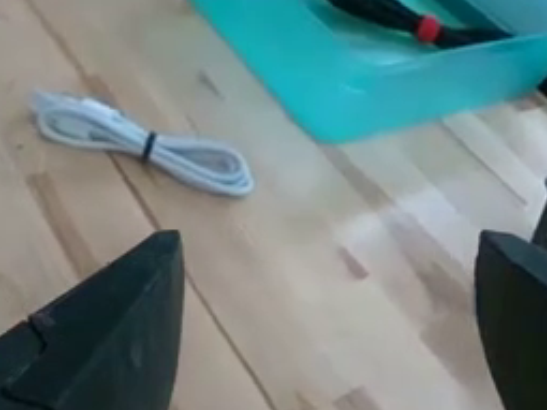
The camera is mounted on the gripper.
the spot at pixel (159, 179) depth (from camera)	0.350 metres
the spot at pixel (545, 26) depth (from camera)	0.527 metres
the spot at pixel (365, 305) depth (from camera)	0.337 metres
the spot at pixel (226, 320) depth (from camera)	0.305 metres
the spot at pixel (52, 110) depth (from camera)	0.340 metres
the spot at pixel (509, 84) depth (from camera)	0.497 metres
